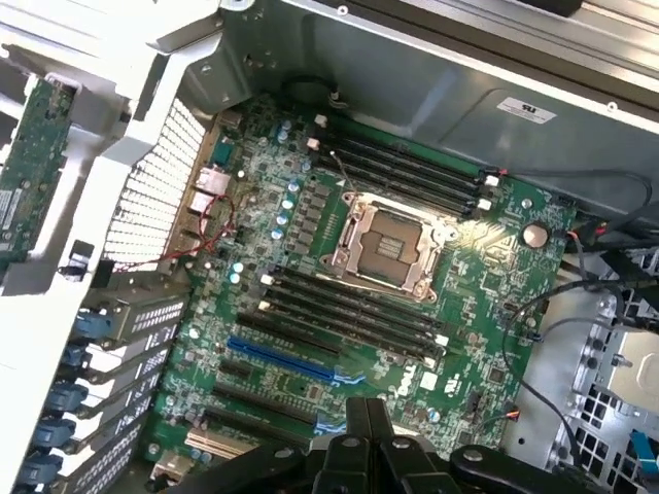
Tell me which of the spot at (465, 397) and the spot at (208, 62) is more distant from the lens.
Answer:
the spot at (465, 397)
Point to a socket, then give the depth in millimetres.
Answer:
(388, 244), 339mm
How far does the camera sit from the spot at (361, 214)? I need it in millimetres.
Answer:
about 338mm
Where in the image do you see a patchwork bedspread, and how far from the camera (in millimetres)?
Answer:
no patchwork bedspread in this image
